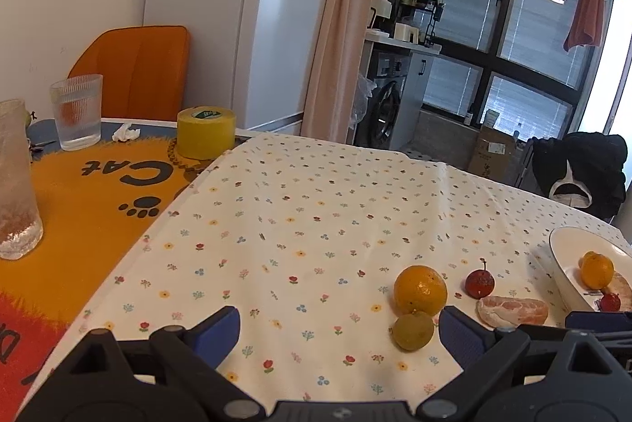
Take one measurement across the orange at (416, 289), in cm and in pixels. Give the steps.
True span ≈ 3.9 cm
Endpoints: (393, 287), (447, 292)
Apparent span = √((447 - 393)² + (292 - 287)²) = 54 px
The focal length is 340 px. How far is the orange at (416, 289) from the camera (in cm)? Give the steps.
Depth = focal length · true span / apparent span = 340 · 3.9 / 54 = 24.6 cm
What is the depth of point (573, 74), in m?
2.004
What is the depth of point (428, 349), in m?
0.219
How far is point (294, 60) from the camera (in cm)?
97.2
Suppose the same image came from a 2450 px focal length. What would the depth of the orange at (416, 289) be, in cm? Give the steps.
Depth = focal length · true span / apparent span = 2450 · 3.9 / 54 = 176.9 cm
